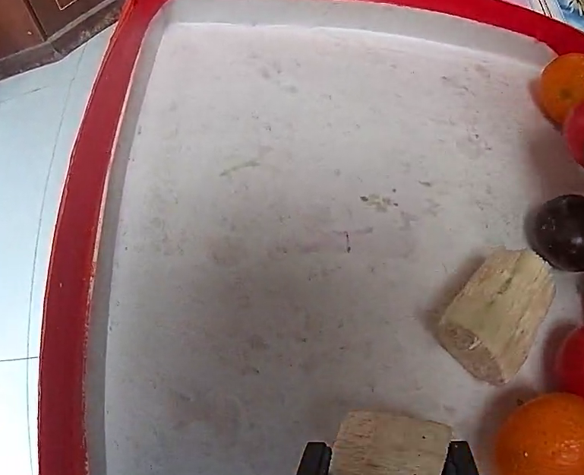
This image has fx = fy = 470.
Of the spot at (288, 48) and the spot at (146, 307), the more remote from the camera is the spot at (288, 48).
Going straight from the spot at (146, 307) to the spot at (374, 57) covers 13.1 cm.
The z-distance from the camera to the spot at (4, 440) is 84.6 cm.
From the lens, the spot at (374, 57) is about 18.5 cm away.
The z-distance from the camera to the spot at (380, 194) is 15.8 cm.
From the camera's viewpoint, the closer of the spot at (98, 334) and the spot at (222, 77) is the spot at (98, 334).
